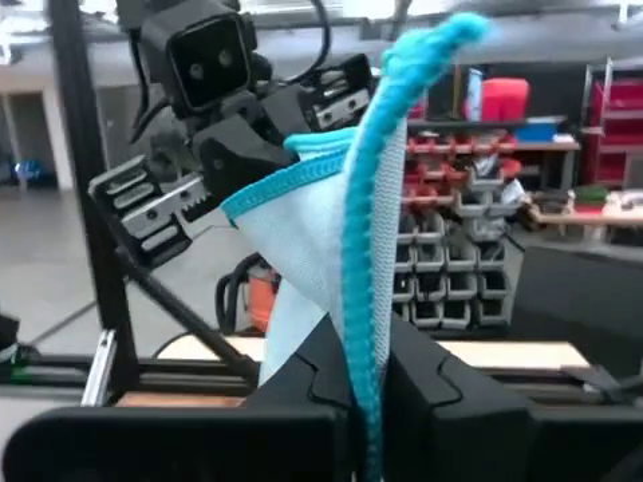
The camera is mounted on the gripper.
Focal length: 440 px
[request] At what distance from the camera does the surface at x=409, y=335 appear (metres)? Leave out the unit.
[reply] 0.083
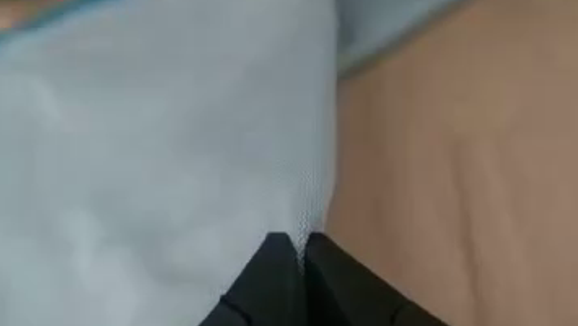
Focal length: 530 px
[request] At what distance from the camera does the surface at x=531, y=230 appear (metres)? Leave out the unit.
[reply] 0.152
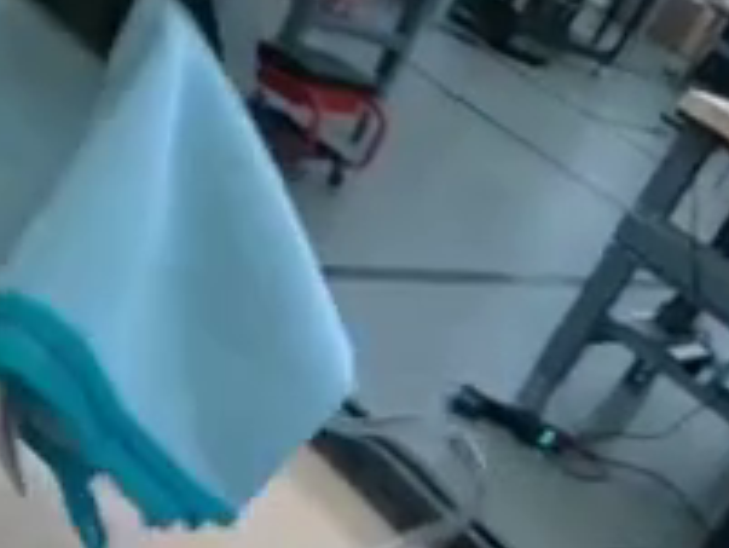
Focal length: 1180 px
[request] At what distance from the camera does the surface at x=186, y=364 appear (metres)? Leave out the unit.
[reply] 0.272
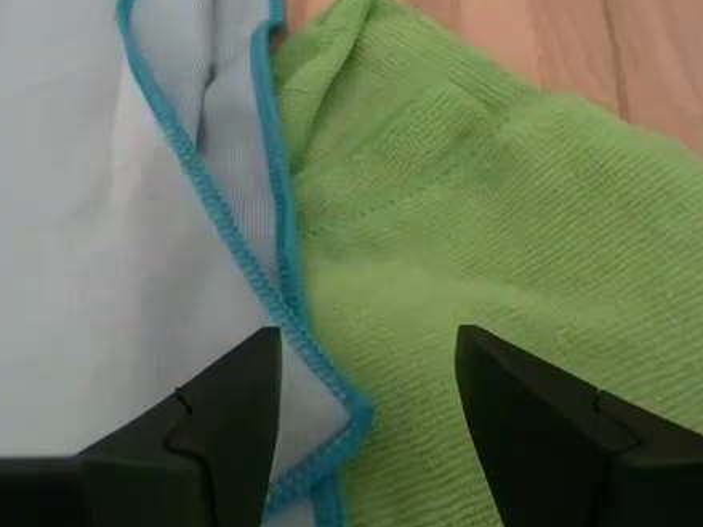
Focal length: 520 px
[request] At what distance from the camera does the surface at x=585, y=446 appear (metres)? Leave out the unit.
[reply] 0.065
